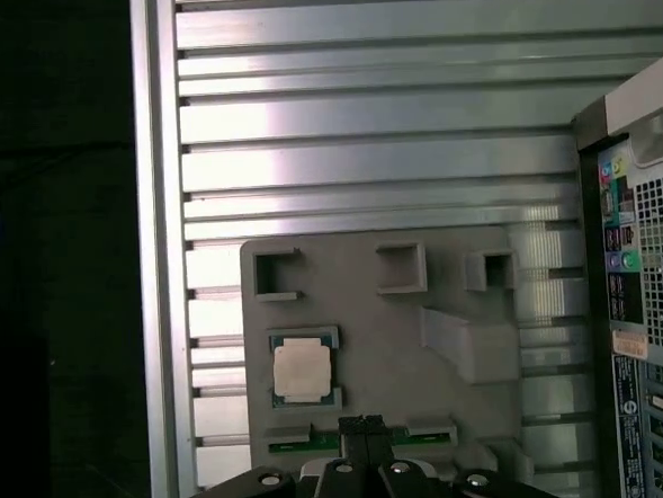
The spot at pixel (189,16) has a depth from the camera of 0.378 meters.
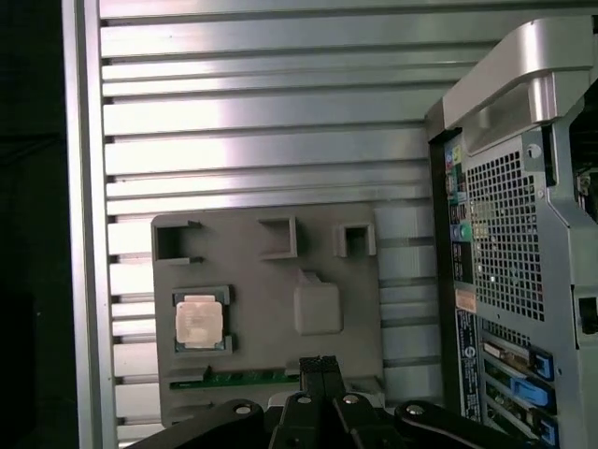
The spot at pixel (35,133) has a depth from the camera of 1.182 meters.
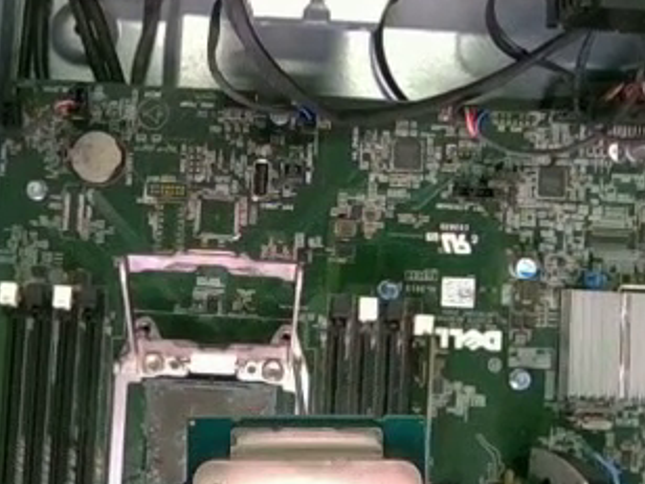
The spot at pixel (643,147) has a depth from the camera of 0.341 meters.
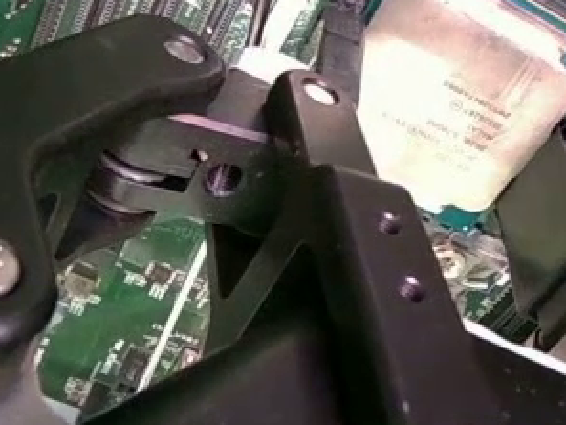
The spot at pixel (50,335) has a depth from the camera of 0.215 meters.
